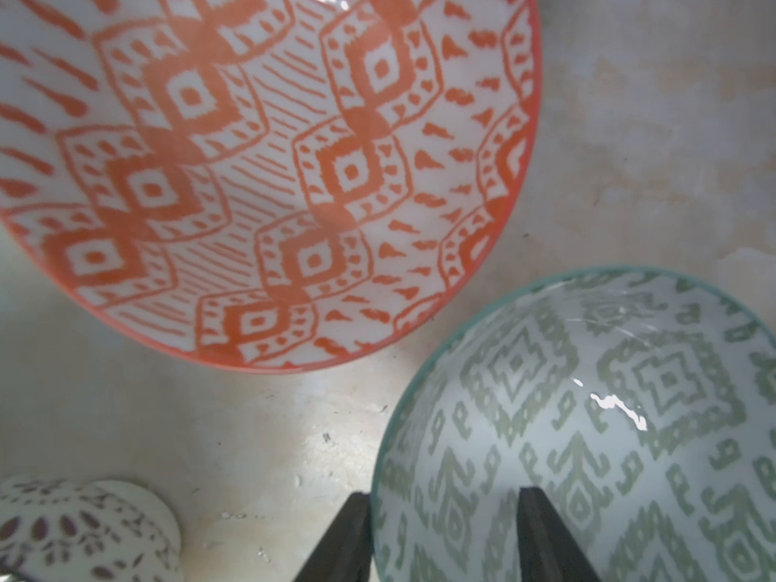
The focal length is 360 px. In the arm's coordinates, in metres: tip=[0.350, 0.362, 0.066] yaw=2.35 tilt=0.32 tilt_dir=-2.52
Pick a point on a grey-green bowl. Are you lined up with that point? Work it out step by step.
Grey-green bowl: pixel (598, 434)
Spot straight below the gripper: (436, 403)
Error right in the picture ≈ 0.056 m
Error up in the picture ≈ 0.000 m
Picture right, in the arm's axes = (cos(yaw), sin(yaw)) = (cos(2.35), sin(2.35)) = (-0.703, 0.711)
Picture up, in the arm's axes = (-sin(yaw), cos(yaw)) = (-0.711, -0.703)
Move = error right × picture right + error up × picture up = 0.056 × (-0.703, 0.711) + 0.000 × (-0.711, -0.703) = (-0.039, 0.040) m
New position = tip + move = (0.350, 0.362) + (-0.039, 0.040) = (0.311, 0.402) m
Length of the move = √((-0.039)² + 0.040²) = 0.056 m
Lined up (within 0.02 m)? 0.056 ≥ 0.02, so no
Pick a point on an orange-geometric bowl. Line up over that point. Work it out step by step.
Orange-geometric bowl: pixel (244, 147)
Spot straight below the gripper: (436, 403)
Error right in the picture ≈ -0.066 m
Error up in the picture ≈ 0.090 m
Picture right, in the arm's axes = (cos(yaw), sin(yaw)) = (cos(2.35), sin(2.35)) = (-0.703, 0.711)
Picture up, in the arm's axes = (-sin(yaw), cos(yaw)) = (-0.711, -0.703)
Move = error right × picture right + error up × picture up = -0.066 × (-0.703, 0.711) + 0.090 × (-0.711, -0.703) = (-0.018, -0.110) m
New position = tip + move = (0.350, 0.362) + (-0.018, -0.110) = (0.332, 0.252) m
Length of the move = √((-0.018)² + (-0.110)²) = 0.111 m
Lined up before the move (within 0.02 m)? 0.111 ≥ 0.02, so no
